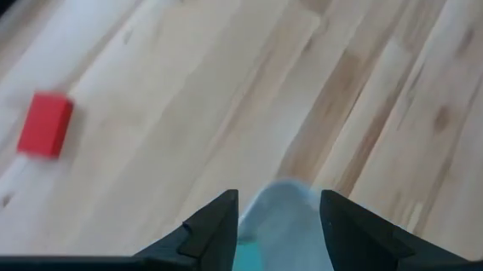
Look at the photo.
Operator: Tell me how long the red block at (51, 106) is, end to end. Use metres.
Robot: It's 0.061 metres long.
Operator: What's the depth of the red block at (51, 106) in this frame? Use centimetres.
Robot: The camera is 26.1 centimetres from the red block at (51, 106).
